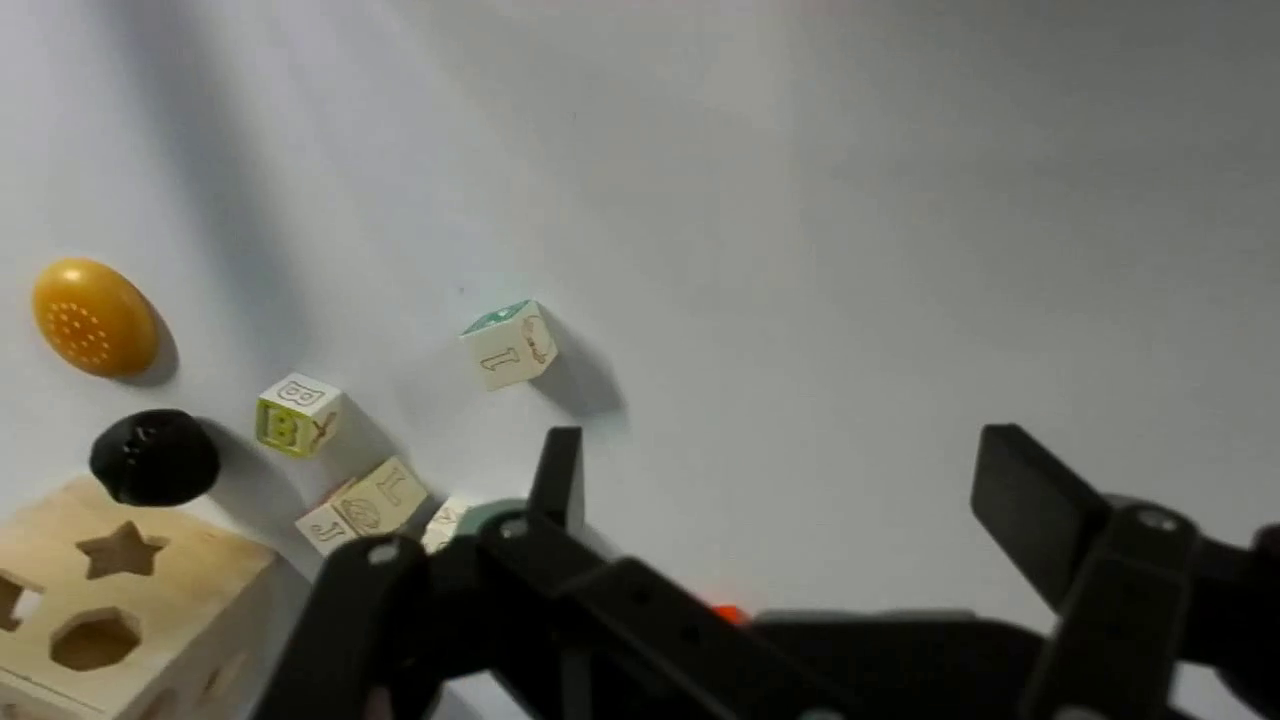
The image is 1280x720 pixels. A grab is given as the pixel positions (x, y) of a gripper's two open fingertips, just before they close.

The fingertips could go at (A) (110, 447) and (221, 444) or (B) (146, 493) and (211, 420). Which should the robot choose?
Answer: A

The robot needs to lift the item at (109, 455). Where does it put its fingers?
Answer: [[97, 427], [235, 477]]

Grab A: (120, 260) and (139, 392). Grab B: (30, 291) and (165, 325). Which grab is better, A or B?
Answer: B

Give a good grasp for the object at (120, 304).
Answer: [[76, 244], [117, 385]]

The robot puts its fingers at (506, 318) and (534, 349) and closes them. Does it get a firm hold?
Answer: No

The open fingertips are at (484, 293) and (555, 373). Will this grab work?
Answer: Yes

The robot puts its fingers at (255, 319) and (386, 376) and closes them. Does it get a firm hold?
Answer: No

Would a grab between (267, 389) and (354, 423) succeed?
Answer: Yes

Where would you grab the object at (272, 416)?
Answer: [[247, 378], [374, 436]]

